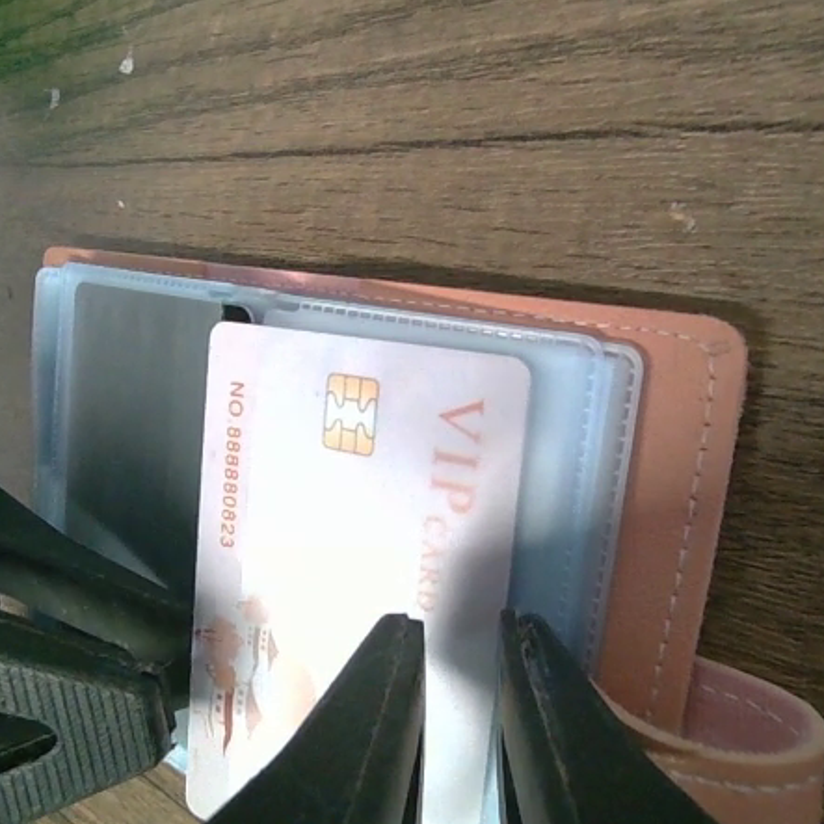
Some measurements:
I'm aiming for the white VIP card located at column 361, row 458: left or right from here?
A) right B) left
B) left

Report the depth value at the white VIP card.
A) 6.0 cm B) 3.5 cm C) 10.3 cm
C) 10.3 cm

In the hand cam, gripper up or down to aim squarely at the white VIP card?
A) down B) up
B) up

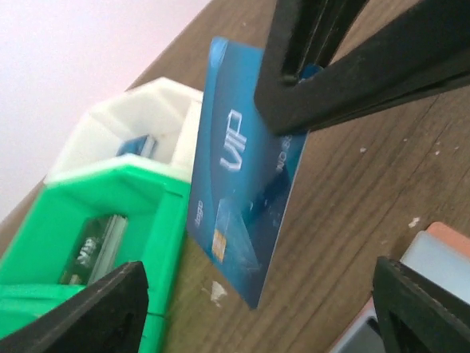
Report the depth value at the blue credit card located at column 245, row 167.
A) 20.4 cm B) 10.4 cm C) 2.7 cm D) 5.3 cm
B) 10.4 cm

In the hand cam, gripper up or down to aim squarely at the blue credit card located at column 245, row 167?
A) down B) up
B) up

